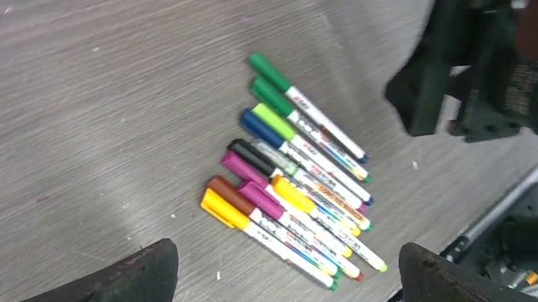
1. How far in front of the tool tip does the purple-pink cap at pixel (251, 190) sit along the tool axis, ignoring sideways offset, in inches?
4.5 in
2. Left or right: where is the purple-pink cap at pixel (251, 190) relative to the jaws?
Left
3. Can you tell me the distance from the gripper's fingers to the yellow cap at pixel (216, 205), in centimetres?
14.6 cm
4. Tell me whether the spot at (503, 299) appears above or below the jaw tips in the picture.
Below
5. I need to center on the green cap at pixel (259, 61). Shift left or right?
Left
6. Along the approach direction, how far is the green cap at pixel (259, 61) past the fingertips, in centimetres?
20.8 cm
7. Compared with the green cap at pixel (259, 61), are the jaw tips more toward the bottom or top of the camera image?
Bottom
